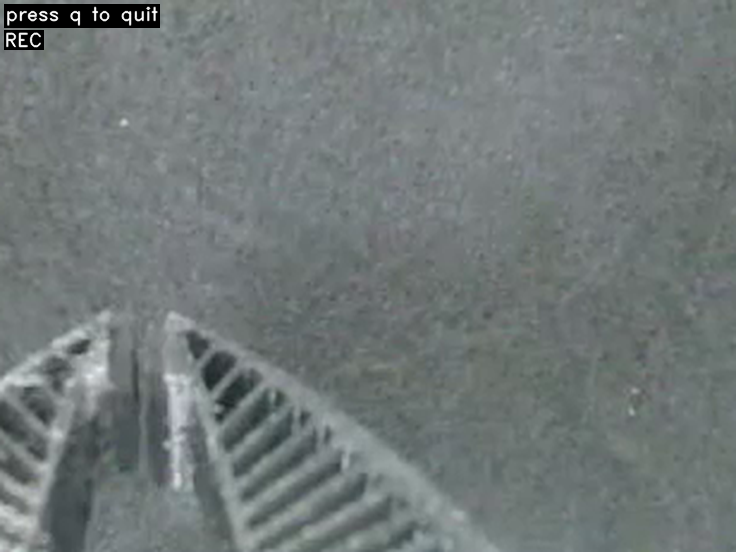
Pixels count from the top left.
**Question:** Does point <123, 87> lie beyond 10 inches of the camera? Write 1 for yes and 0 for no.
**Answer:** 0

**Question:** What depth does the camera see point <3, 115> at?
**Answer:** 6 inches

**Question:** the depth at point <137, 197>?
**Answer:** 6 inches

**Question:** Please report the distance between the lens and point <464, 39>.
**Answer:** 7 inches

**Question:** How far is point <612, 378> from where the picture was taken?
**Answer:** 7 inches

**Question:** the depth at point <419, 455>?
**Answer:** 7 inches

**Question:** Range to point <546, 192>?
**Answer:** 7 inches

